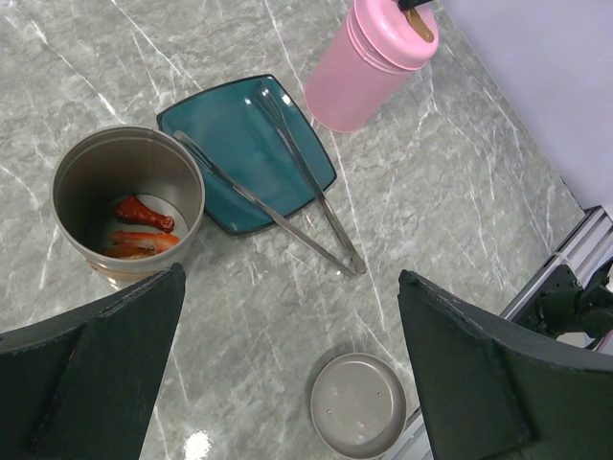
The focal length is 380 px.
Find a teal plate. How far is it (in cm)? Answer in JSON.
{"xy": [220, 117], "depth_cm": 46.3}
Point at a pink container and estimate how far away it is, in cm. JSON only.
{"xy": [375, 50], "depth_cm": 40.1}
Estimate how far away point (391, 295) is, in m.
0.506
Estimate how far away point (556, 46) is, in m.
0.654
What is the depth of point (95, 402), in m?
0.089
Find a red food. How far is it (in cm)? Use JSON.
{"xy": [130, 211], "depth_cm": 38.8}
